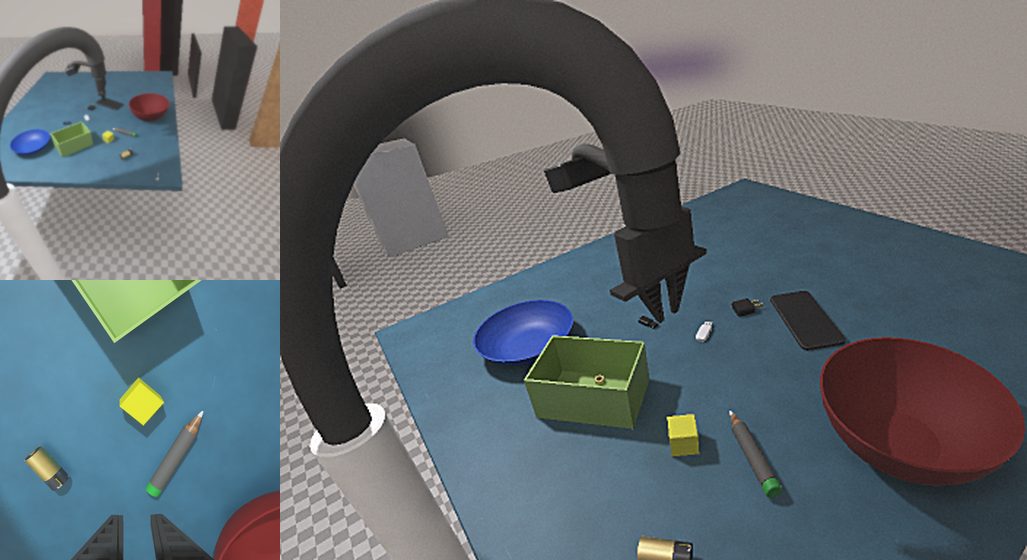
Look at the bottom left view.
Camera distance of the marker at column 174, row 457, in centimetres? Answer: 33.7 centimetres
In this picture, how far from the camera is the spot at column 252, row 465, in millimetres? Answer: 368 millimetres
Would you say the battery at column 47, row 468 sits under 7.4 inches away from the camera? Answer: No
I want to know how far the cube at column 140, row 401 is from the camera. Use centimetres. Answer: 29.9 centimetres
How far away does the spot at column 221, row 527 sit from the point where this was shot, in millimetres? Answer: 394 millimetres
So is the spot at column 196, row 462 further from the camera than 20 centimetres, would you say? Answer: Yes
